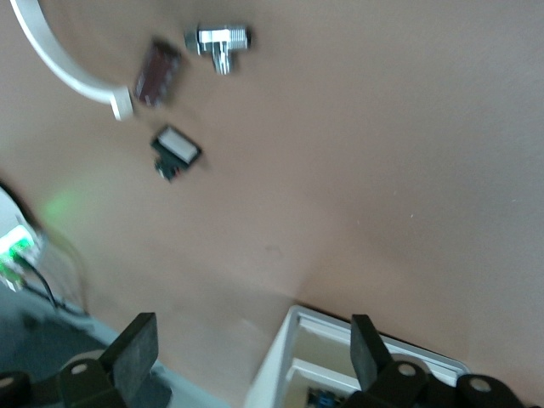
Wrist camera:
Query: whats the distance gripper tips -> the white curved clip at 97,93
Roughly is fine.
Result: Around 32 centimetres to the white curved clip at 97,93.
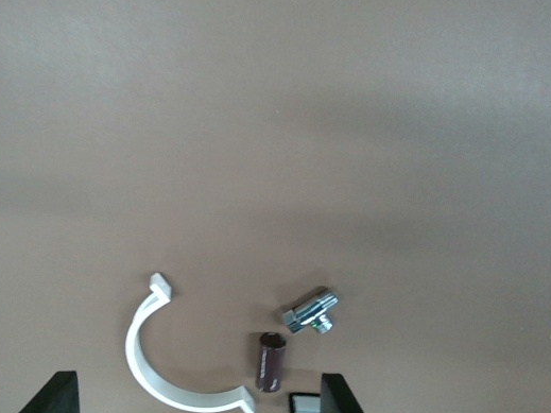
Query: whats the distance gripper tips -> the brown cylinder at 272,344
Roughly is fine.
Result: Around 29 centimetres to the brown cylinder at 272,344.
